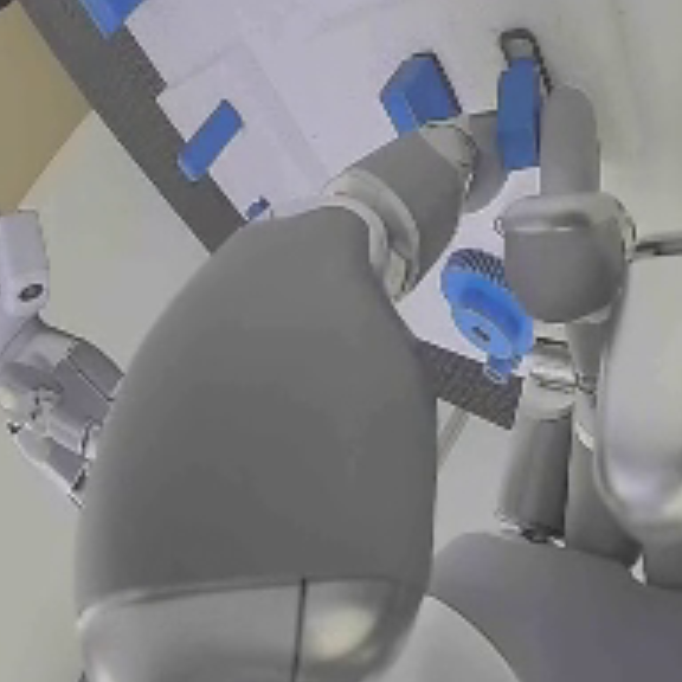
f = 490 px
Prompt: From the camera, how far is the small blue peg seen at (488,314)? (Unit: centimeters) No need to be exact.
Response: 21 centimeters

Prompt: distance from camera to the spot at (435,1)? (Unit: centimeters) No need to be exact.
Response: 12 centimeters

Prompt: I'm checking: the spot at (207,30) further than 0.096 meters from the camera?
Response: Yes

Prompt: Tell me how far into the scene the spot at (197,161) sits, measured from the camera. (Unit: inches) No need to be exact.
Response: 10 inches

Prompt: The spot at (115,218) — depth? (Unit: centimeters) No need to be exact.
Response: 168 centimeters

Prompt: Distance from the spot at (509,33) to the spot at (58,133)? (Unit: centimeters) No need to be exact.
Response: 214 centimeters

